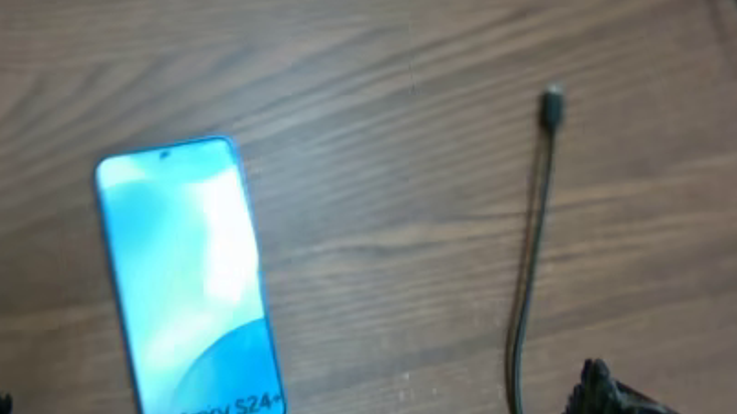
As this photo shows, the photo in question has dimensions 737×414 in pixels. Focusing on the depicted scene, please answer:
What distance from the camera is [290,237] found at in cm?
33.4

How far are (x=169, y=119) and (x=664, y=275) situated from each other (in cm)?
32.6

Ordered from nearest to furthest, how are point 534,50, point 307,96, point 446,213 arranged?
point 307,96 < point 446,213 < point 534,50

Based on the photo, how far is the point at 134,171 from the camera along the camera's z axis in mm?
301

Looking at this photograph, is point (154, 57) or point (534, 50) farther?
point (534, 50)

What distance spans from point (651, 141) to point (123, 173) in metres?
0.333

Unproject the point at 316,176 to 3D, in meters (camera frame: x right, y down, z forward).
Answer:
(-0.031, -0.017, 0.341)

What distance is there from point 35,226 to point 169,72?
109 millimetres

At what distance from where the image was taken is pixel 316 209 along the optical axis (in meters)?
0.339

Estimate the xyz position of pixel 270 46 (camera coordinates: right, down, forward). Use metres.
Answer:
(-0.057, -0.093, 0.338)

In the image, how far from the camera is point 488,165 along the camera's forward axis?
0.375 m

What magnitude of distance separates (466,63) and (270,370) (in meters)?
0.218

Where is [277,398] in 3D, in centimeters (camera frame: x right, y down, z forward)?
(-4.9, 10.2, 31.6)

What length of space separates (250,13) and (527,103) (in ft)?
0.591

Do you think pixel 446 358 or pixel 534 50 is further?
pixel 534 50

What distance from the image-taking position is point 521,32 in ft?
1.279

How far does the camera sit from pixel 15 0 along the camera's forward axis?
11.63 inches

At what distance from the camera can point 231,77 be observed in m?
0.330

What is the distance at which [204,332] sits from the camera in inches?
12.10

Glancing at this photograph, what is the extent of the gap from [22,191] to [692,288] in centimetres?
41.3

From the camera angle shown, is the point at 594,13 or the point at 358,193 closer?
the point at 358,193

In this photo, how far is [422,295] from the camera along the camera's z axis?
0.356m

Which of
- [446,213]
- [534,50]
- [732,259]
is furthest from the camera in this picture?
[732,259]
